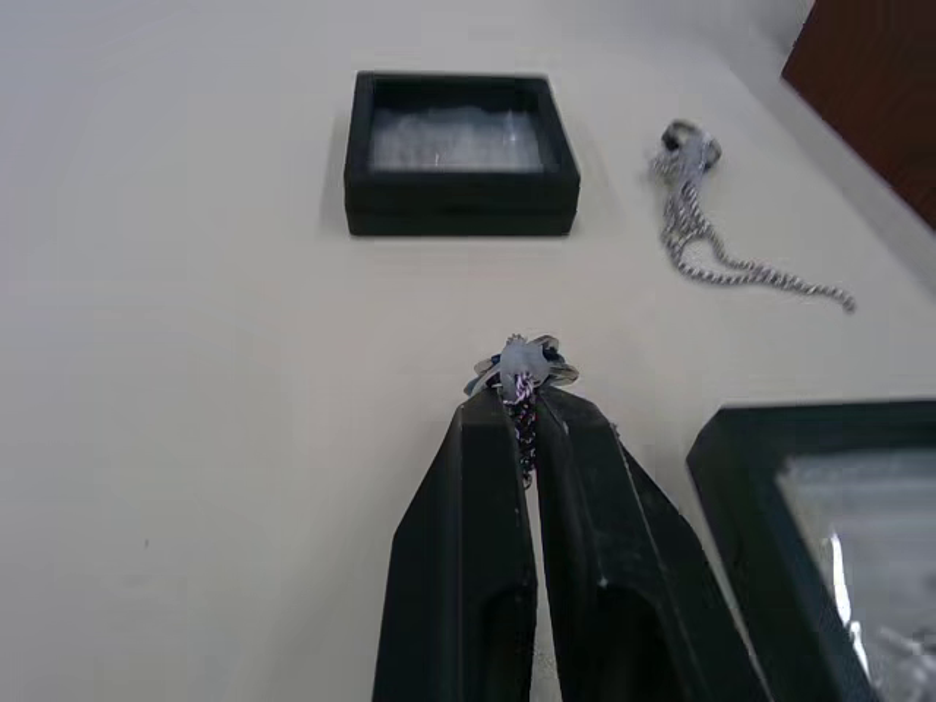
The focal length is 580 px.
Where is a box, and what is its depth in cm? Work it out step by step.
Position in the image: (454, 154)
Edge pixels: (347, 153), (571, 153)
Apparent span = 571 - 347 = 224 px
Physical span: about 6.9 cm
Depth = focal length * physical span / apparent span = 580 * 6.9 / 224 = 17.9 cm
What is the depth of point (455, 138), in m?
0.202
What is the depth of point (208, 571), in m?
0.110
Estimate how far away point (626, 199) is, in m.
0.197
